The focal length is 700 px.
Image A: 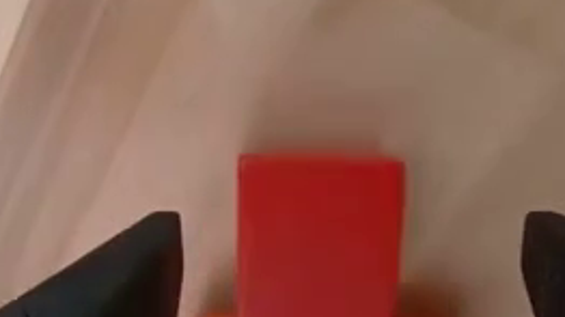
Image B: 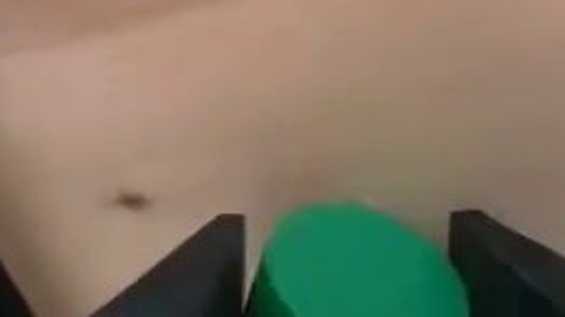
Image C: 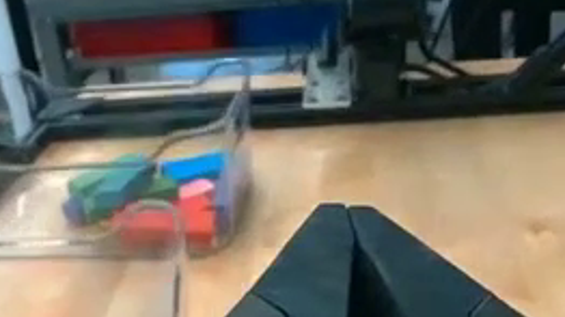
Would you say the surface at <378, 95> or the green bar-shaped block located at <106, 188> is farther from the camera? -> The surface at <378, 95> is further away.
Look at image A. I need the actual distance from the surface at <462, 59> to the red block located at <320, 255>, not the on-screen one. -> Looks like 44 mm.
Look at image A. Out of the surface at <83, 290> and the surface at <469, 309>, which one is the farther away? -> The surface at <469, 309>.
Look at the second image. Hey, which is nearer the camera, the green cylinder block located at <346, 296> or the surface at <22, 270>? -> The green cylinder block located at <346, 296>, by the look of it.
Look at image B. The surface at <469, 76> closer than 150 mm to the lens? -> yep
